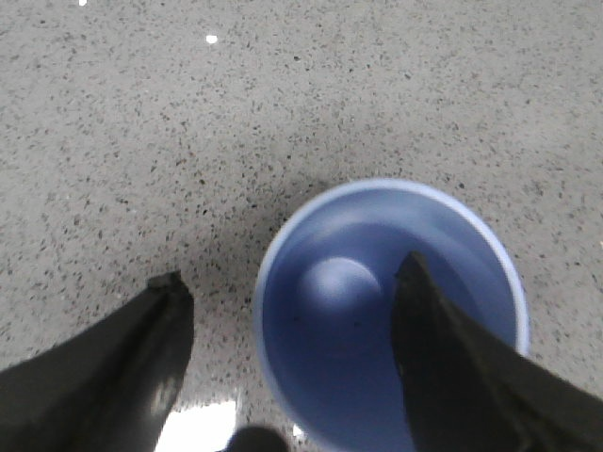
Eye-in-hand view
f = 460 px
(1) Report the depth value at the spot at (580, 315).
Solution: around 23.7 cm
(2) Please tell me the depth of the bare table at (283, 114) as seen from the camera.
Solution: around 25.4 cm
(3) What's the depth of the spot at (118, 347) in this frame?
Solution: around 7.9 cm
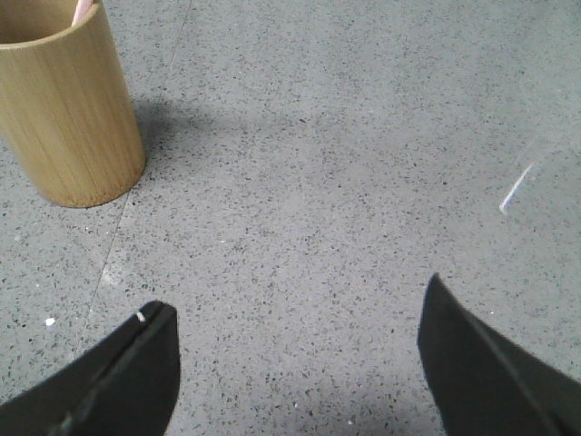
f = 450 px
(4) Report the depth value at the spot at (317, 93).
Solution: around 40.4 cm
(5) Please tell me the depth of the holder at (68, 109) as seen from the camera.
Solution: around 24.8 cm
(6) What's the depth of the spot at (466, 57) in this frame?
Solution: around 44.8 cm
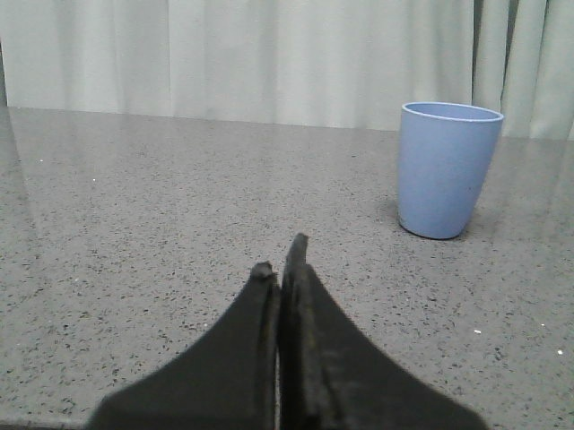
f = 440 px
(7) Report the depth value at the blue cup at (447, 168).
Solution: around 34.0 cm
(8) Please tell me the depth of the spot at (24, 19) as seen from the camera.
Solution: around 71.6 cm
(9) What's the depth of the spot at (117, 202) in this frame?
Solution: around 41.4 cm
